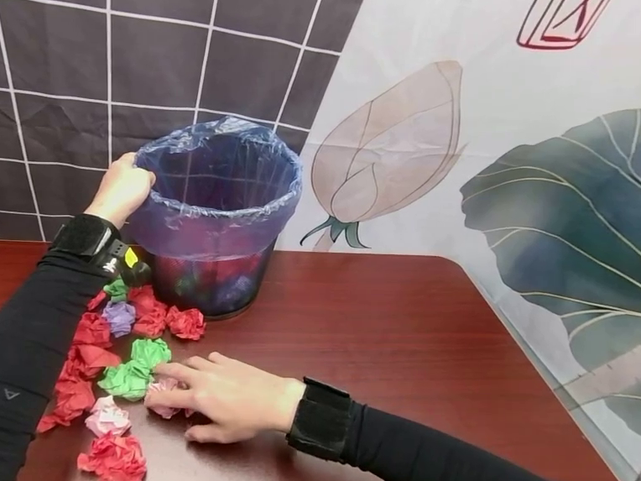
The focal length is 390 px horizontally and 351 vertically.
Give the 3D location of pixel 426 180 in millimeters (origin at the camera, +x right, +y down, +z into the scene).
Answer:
(179, -116, 740)

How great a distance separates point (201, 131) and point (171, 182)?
0.100 m

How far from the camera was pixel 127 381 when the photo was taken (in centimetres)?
47.3

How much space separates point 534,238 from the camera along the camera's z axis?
2.542 ft

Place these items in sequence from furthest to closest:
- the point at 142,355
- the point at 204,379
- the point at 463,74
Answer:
the point at 463,74 → the point at 142,355 → the point at 204,379

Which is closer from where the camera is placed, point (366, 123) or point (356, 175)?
point (366, 123)

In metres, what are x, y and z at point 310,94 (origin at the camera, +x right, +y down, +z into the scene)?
(-0.015, -0.237, 0.579)

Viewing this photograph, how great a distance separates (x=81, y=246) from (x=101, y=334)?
23.1 cm

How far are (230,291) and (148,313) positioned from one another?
0.435 feet

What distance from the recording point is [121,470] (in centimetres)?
40.4

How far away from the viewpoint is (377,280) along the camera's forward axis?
2.608 feet

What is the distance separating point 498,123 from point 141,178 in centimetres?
55.5

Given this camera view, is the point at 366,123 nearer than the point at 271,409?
No

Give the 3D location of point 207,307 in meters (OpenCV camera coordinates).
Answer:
(-0.176, 0.117, 0.602)

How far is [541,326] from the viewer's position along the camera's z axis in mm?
772

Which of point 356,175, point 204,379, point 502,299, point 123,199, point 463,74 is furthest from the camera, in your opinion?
point 502,299

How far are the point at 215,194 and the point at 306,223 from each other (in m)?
0.194

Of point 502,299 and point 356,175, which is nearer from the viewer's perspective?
point 356,175

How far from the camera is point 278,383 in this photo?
440 millimetres

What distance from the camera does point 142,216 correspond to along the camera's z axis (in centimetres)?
46.4

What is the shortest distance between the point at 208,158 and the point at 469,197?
484mm

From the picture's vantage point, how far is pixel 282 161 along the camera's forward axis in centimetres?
59.0

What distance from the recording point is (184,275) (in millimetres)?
544
